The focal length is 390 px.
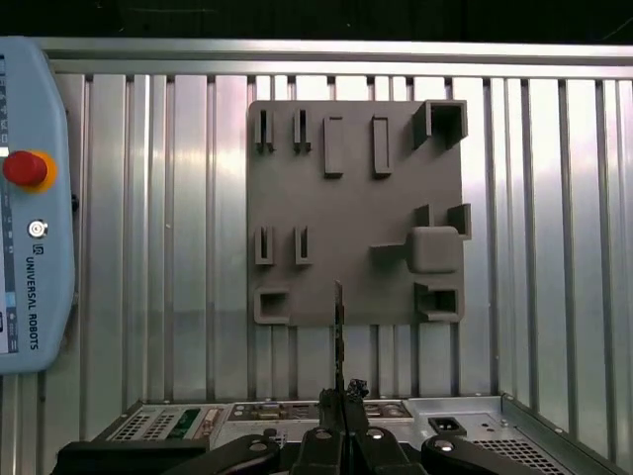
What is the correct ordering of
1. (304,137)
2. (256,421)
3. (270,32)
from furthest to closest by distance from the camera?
1. (270,32)
2. (304,137)
3. (256,421)

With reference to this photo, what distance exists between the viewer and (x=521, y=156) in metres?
0.391

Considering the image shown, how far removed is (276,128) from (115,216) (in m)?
0.176

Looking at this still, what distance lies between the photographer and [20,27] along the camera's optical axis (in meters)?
1.167

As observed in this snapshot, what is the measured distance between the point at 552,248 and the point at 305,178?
0.837 ft

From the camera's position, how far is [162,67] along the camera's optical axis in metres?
0.381

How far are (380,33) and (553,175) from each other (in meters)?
0.991

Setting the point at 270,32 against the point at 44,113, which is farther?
the point at 270,32

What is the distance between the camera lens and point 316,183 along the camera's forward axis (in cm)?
37.5

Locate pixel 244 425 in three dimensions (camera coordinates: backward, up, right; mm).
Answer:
(-314, -147, -57)

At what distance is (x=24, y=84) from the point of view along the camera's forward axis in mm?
336

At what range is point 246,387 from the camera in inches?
14.64

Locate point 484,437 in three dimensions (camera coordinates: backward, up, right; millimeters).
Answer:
(-317, -159, 138)

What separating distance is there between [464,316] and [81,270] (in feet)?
1.216

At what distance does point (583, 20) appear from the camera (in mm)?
1231

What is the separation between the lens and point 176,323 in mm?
372

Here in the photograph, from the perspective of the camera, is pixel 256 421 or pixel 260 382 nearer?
pixel 256 421

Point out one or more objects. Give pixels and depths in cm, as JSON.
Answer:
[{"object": "teach pendant", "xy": [31, 198], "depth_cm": 33.3}]
